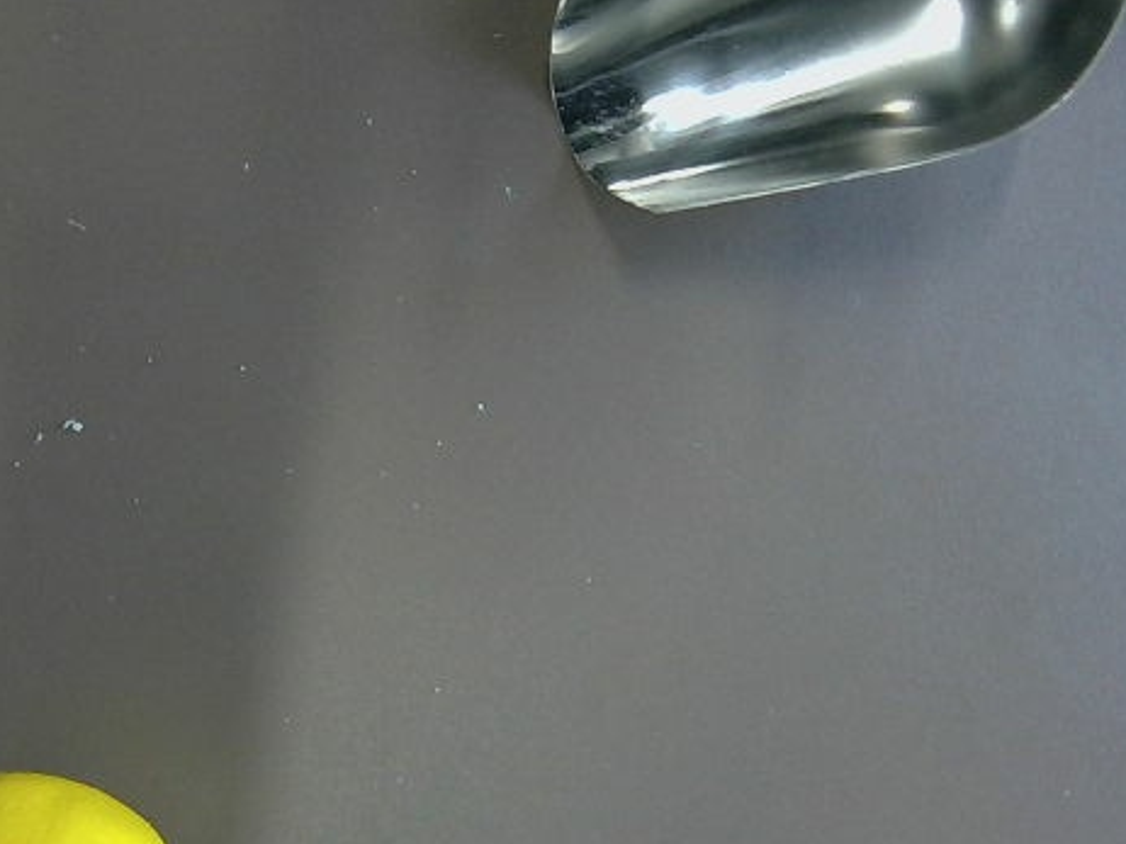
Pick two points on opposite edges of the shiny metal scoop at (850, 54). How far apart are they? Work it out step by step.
Physical span: about 14.0 cm
Endpoints: (550, 54), (1098, 54)
Apparent span = 1098 - 550 = 548 px
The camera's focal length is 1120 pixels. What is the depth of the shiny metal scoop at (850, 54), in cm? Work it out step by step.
Distance from the camera = focal length * physical span / apparent span = 1120 * 14.0 / 548 = 28.6 cm
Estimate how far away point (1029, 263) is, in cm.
33.1
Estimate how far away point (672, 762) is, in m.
0.35
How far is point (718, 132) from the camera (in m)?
0.31
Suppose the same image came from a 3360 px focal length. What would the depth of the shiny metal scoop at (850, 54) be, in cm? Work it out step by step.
Distance from the camera = focal length * physical span / apparent span = 3360 * 14.0 / 548 = 85.8 cm
